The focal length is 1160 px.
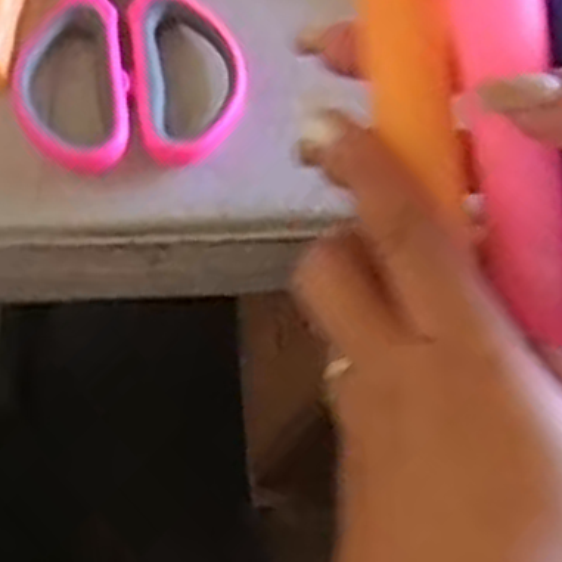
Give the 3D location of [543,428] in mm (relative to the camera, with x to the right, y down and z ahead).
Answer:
(58, 32, 261)

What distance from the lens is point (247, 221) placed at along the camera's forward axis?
0.385 meters

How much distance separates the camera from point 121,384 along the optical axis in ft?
3.165

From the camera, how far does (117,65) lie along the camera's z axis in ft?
1.302

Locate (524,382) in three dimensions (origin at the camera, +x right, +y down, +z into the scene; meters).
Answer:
(0.055, 0.023, 0.265)

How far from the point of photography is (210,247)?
0.392 meters

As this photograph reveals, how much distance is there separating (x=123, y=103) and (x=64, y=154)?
0.027 metres

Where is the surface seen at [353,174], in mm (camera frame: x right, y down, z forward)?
(18, -27, 294)

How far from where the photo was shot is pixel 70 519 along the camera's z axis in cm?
97.4

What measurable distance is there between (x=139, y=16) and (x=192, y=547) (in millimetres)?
644

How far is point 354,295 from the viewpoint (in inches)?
11.41

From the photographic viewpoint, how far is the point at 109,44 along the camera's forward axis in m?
0.401

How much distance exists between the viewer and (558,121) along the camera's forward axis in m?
0.278

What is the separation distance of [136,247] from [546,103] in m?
0.166

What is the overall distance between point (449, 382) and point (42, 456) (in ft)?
2.450

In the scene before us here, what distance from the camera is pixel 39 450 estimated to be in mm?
967
